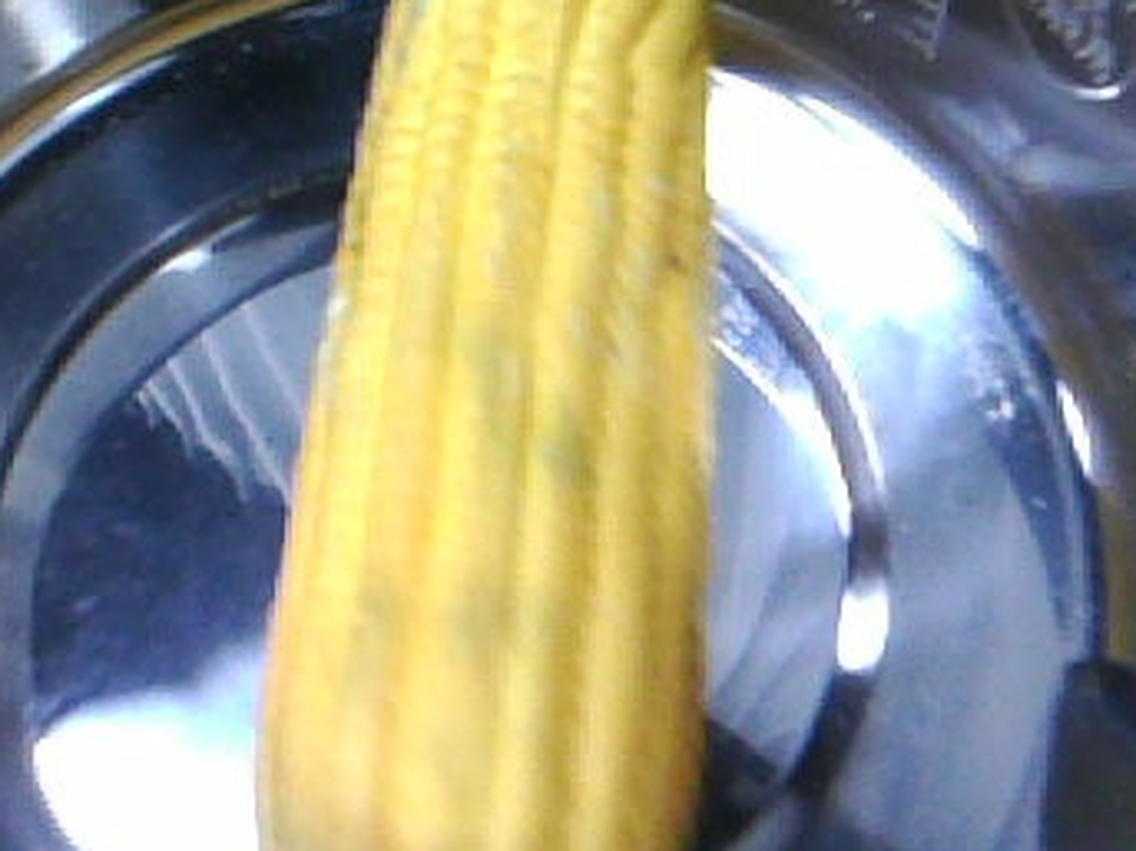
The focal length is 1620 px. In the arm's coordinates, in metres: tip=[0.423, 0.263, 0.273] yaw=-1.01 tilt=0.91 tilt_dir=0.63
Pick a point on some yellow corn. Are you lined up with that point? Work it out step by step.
Yellow corn: pixel (485, 657)
Where the gripper would land if lowered straight down: (482, 848)
Gap right in the image ~ 0.002 m
Gap up in the image ~ 0.016 m
Image right, in the arm's axes = (cos(yaw), sin(yaw)) = (cos(-1.01), sin(-1.01)) = (0.532, -0.847)
Image up, in the arm's axes = (-sin(yaw), cos(yaw)) = (0.847, 0.532)
Move = gap right * image right + gap up * image up = 0.002 * (0.532, -0.847) + 0.016 * (0.847, 0.532) = (0.015, 0.007) m
New position = tip + move = (0.423, 0.263) + (0.015, 0.007) = (0.438, 0.270) m
Distance to move = sqrt(0.015**2 + 0.007**2) = 0.017 m
Lined up (within 0.02 m)? 0.017 < 0.02, so yes
